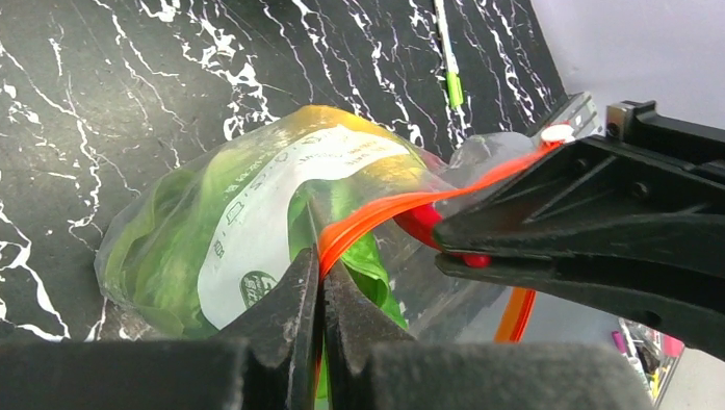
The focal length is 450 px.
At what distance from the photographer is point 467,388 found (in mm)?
33

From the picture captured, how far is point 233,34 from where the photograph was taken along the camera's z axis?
393mm

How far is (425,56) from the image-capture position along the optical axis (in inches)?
21.43

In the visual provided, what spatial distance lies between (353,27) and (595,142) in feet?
1.11

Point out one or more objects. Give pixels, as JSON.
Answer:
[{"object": "orange-red zipper", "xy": [392, 207]}]

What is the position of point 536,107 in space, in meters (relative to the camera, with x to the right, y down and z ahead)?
(0.256, -0.145, 0.686)

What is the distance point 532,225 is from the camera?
18.7 centimetres

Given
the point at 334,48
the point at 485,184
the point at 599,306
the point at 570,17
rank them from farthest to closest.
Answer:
the point at 570,17
the point at 334,48
the point at 485,184
the point at 599,306

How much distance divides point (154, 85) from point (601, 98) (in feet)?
2.27

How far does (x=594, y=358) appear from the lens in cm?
3.7

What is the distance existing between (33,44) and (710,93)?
797 millimetres

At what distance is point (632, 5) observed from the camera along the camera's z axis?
649 mm

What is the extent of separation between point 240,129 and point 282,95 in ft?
0.19

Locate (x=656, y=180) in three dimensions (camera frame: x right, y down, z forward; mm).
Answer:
(109, -9, 174)

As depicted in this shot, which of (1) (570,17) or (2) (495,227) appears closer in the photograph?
(2) (495,227)

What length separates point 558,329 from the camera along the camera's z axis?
0.69 m

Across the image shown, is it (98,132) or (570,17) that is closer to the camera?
(98,132)

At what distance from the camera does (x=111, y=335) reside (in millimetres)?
321
